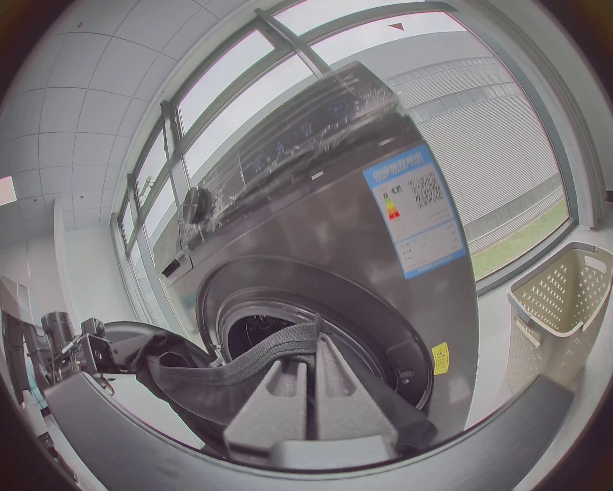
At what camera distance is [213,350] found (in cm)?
32.5

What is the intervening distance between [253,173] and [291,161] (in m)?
0.05

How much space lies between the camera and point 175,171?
48.79 inches

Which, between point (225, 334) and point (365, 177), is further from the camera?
point (225, 334)

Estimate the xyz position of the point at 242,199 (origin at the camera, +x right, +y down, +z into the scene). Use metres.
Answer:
(-0.078, -0.054, 0.186)

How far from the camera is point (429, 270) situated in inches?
5.34

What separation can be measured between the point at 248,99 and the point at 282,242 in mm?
1433

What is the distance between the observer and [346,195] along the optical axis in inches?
5.98

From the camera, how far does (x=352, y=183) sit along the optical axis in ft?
0.48

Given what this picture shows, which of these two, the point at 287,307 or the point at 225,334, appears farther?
the point at 225,334

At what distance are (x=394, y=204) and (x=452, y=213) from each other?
5.7 centimetres

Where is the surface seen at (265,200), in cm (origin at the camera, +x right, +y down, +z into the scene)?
(-4.8, -5.0, 18.1)

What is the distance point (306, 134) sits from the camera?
146 millimetres

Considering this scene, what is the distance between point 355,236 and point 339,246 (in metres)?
0.02

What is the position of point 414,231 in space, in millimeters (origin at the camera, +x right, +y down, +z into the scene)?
(98, -12, 135)

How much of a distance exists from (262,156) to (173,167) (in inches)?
69.23

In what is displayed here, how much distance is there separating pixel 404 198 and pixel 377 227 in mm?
37

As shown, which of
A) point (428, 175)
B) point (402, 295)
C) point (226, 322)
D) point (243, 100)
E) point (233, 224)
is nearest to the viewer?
point (428, 175)

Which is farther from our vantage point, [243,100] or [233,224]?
[243,100]

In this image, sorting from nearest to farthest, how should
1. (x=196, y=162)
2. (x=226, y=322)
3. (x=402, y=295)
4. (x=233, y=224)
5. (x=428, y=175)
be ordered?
(x=428, y=175) < (x=402, y=295) < (x=233, y=224) < (x=226, y=322) < (x=196, y=162)

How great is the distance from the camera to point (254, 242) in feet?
0.66

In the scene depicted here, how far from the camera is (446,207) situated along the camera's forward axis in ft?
0.40

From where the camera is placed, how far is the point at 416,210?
0.13 meters
